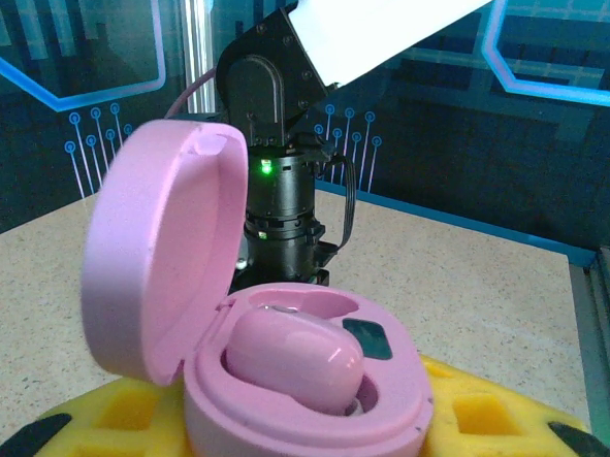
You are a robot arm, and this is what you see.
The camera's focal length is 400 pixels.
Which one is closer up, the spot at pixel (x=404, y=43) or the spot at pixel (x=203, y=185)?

Looks like the spot at pixel (x=203, y=185).

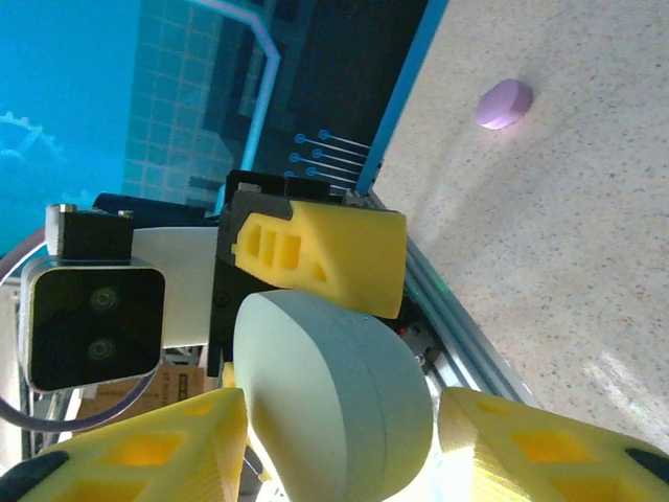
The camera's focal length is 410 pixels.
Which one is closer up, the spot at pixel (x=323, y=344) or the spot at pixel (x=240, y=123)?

Looks like the spot at pixel (x=323, y=344).

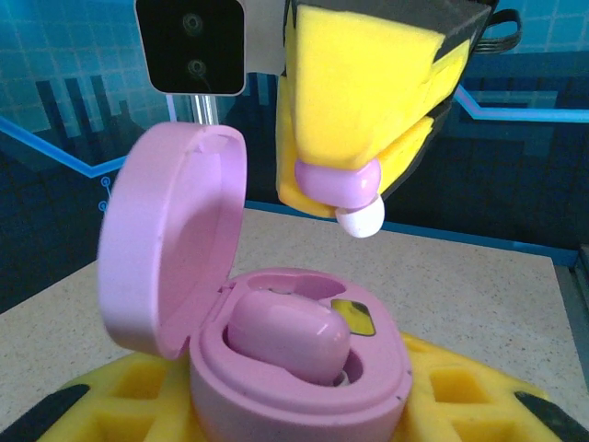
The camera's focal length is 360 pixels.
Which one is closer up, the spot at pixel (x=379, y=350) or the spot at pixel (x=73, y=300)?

Looks like the spot at pixel (x=379, y=350).

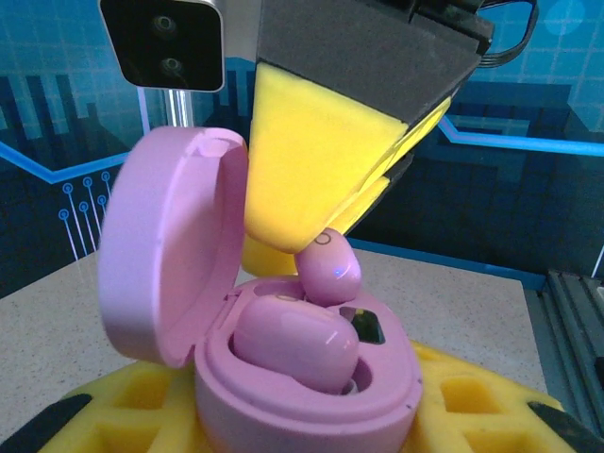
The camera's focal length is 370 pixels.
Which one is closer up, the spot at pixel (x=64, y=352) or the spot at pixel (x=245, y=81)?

Looks like the spot at pixel (x=64, y=352).

